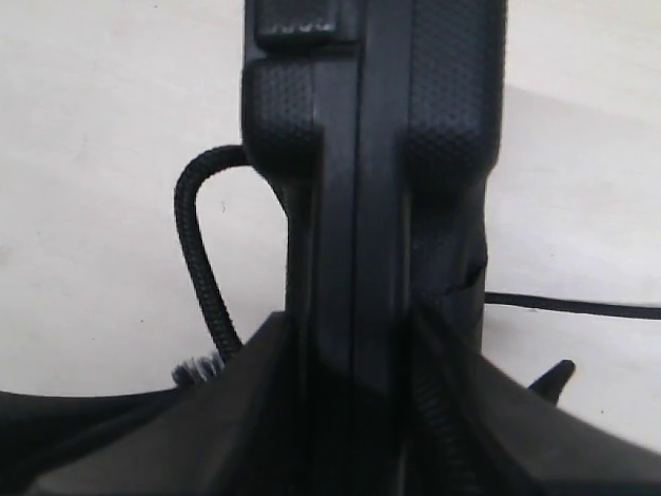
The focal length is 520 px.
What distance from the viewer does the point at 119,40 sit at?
36.2 cm

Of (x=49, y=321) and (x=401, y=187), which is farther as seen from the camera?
(x=49, y=321)

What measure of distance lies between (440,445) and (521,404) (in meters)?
0.02

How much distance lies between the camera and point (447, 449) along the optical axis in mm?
83

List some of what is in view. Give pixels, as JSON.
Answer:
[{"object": "case", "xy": [199, 258]}]

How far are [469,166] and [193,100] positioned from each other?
0.945 ft

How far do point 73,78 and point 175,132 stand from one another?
3.50 inches

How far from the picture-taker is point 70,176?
369mm

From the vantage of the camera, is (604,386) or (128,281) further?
(128,281)

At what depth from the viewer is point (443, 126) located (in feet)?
0.33

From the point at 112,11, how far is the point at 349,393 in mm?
360

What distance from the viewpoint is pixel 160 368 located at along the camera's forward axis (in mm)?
357

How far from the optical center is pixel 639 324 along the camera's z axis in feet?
0.98

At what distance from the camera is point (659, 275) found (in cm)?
29.5

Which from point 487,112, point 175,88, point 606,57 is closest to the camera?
point 487,112

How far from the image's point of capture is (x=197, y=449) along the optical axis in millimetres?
64

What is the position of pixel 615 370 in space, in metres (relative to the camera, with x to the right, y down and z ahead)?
(0.161, 0.069, 0.300)

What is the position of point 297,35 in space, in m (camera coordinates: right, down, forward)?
(-0.007, -0.043, 0.103)
